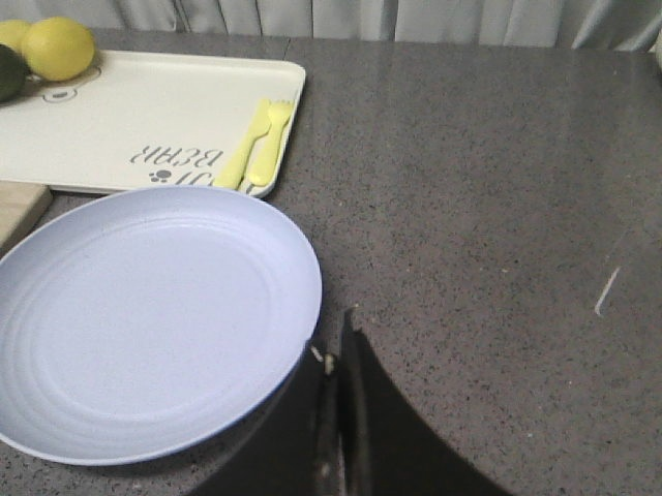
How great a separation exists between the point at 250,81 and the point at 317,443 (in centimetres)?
57.9

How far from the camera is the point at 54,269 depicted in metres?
0.380

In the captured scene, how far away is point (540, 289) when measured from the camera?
0.379 metres

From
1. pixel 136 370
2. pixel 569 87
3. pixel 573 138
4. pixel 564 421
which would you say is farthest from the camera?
pixel 569 87

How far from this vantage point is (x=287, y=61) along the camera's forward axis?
2.144 ft

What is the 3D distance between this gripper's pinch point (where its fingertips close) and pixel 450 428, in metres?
0.214

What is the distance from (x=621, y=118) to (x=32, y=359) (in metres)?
0.594

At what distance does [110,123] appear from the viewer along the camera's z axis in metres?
0.532

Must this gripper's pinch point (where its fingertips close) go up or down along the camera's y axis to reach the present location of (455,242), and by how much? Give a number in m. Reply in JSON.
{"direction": "up", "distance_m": 0.027}

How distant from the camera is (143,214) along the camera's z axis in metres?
0.413

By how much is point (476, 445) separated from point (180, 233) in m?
0.265

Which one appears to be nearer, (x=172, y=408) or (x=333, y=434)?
(x=333, y=434)

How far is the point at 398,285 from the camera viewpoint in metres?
0.381

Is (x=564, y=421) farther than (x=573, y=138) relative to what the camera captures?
No

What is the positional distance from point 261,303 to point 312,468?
11.83 inches

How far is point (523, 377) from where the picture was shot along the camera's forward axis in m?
0.326

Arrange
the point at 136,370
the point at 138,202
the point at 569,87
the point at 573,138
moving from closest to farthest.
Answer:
the point at 136,370, the point at 138,202, the point at 573,138, the point at 569,87

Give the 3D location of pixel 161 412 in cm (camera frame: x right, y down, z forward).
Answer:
(-9.9, 10.6, 30.7)

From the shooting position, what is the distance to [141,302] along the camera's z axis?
36.6 centimetres

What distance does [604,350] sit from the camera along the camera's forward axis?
1.120ft

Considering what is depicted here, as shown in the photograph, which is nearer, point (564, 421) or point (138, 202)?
point (564, 421)

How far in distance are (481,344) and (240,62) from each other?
45.1 centimetres

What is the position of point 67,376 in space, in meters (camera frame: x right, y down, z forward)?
(-0.164, 0.089, 0.325)

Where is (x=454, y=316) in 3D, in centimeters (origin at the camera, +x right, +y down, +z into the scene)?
(8.9, 5.7, 36.0)

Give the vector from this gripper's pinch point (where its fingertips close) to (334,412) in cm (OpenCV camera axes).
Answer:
(-0.2, -0.2, -3.0)

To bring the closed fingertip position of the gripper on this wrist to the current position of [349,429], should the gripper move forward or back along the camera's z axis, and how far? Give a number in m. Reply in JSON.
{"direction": "back", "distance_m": 0.029}

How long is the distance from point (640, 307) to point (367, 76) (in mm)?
394
